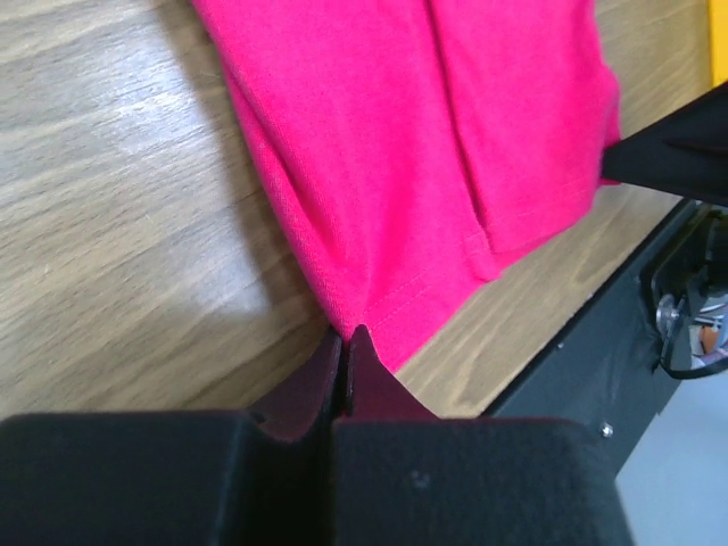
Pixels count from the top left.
Query: So is point (196, 255) further from the camera than 30 centimetres, would you say? (yes/no)
Result: No
Query: So is point (261, 294) further from the camera than 6 centimetres, would you say? (yes/no)
Result: Yes
Query: So is point (424, 126) further from the camera than 10 centimetres, would you say? (yes/no)
Result: Yes
Query: So is point (387, 427) further from the camera than 2 centimetres, would you say? (yes/no)
Result: Yes
